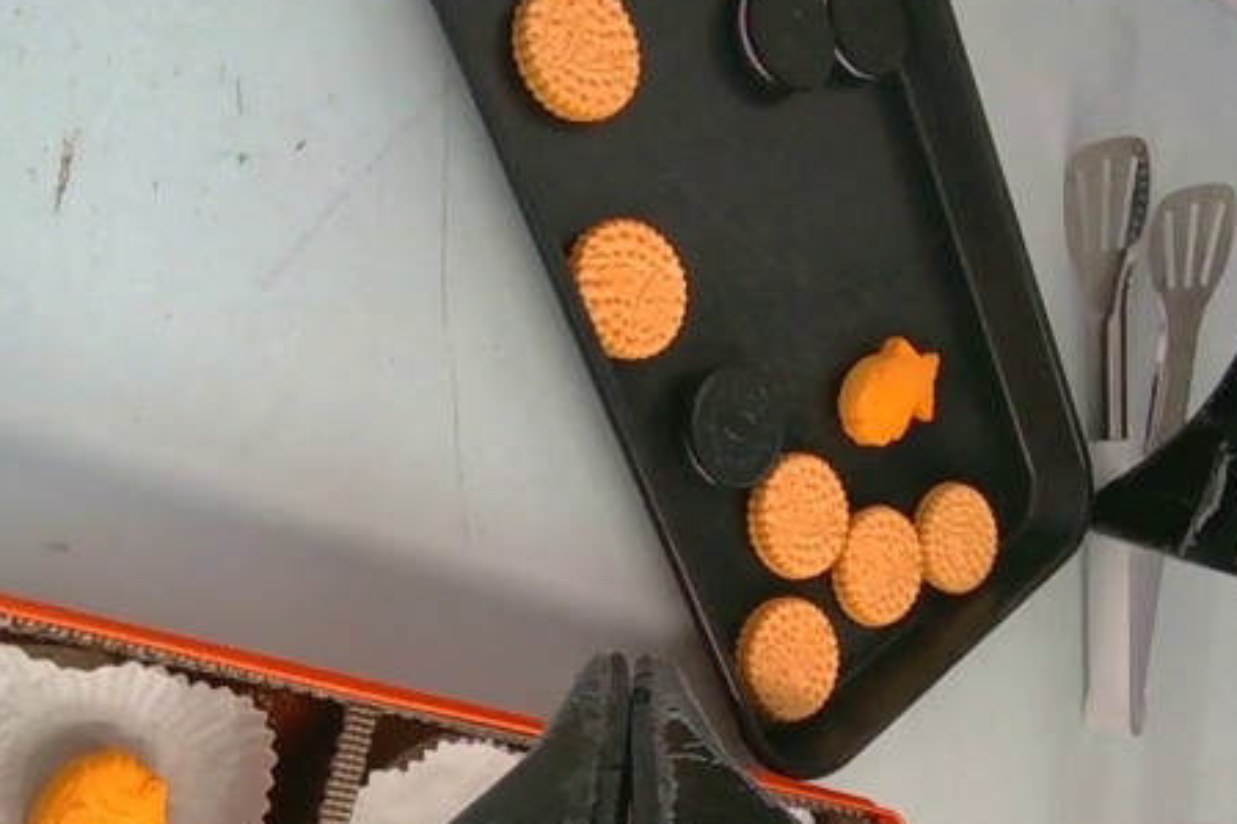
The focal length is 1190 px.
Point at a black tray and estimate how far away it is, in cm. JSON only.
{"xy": [827, 197], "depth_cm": 48.2}
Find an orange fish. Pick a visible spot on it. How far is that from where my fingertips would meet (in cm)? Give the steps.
Where the fingertips would meet: at (630, 680), depth ≈ 14.9 cm
Orange fish: at (891, 381), depth ≈ 48.0 cm
Forward = object depth − fingertip depth = 48.0 − 14.9 = 33.1 cm
Right of the fingertips ≈ 10.2 cm
Down from the fingertips ≈ -8.1 cm
Straight-line distance = √(forward² + right² + down²) = √(33.1² + 10.2² + (-8.1)²) = 35.6 cm
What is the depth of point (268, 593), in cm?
34.6
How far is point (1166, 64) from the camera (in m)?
0.634
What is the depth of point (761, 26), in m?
0.448
